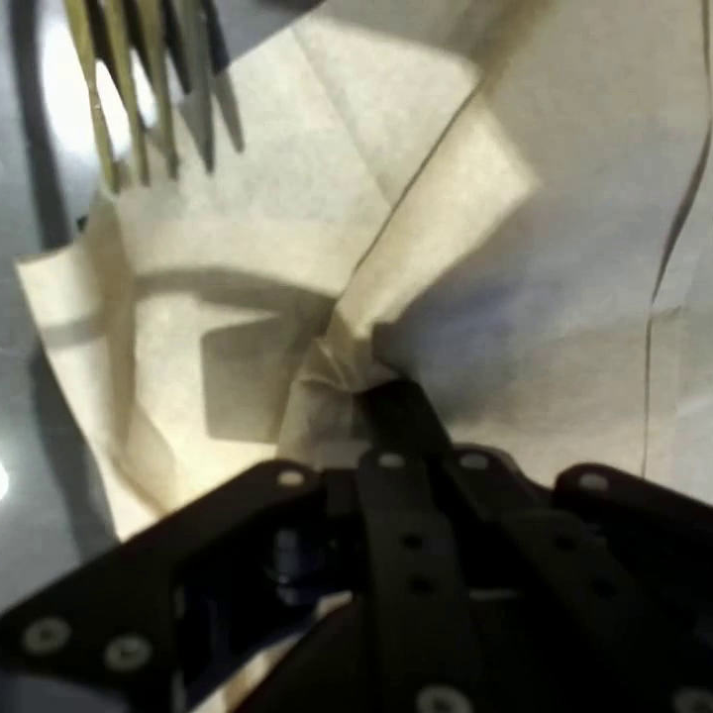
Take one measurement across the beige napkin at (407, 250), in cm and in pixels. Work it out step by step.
Actual span ≈ 14.8 cm
Edges: (24, 288), (711, 221)
Span in the image = √((711 − 24)² + (288 − 221)²) = 690 px
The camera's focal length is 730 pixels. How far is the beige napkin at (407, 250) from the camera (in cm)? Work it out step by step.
Distance = focal length × actual span / span in the image = 730 × 14.8 / 690 = 15.7 cm
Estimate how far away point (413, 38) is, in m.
0.14
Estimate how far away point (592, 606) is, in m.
0.09
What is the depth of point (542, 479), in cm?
17.6
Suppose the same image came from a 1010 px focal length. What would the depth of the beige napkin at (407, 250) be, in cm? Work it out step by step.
Distance = focal length × actual span / span in the image = 1010 × 14.8 / 690 = 21.7 cm
